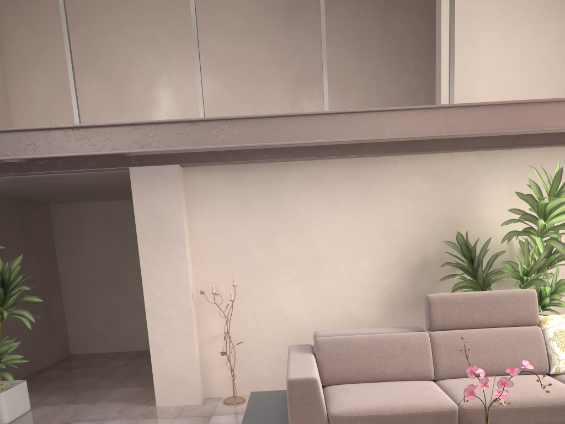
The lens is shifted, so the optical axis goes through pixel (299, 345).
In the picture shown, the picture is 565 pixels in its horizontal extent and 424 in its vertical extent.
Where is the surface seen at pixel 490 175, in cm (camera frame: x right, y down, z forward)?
(162, -144, 423)

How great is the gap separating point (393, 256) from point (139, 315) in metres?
3.94

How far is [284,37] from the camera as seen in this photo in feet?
18.6

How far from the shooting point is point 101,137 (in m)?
3.50

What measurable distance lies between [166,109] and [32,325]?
3015 millimetres

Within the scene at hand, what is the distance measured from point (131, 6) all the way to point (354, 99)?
270cm

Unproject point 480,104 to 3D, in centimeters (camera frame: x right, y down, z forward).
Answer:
(124, -166, 344)

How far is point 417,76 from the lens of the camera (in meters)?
5.75

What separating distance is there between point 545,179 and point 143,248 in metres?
3.45

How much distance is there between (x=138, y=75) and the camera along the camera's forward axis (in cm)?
573

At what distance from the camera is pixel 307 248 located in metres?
4.35

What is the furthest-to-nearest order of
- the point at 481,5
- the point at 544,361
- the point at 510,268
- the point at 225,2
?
the point at 225,2
the point at 481,5
the point at 510,268
the point at 544,361

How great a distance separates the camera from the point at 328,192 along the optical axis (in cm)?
426

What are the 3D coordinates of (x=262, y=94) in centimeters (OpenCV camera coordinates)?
(-42, -291, 578)

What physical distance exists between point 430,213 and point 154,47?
3.83 metres

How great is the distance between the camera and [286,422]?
3.22 metres

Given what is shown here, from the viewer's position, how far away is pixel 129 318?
6890 millimetres

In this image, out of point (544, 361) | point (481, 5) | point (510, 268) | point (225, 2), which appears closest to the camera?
point (544, 361)

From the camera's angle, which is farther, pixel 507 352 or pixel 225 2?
pixel 225 2

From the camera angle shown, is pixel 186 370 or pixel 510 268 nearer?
pixel 510 268

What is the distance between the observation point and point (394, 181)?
424 centimetres

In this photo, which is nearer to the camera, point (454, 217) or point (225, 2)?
point (454, 217)

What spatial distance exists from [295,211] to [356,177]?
1.93 feet
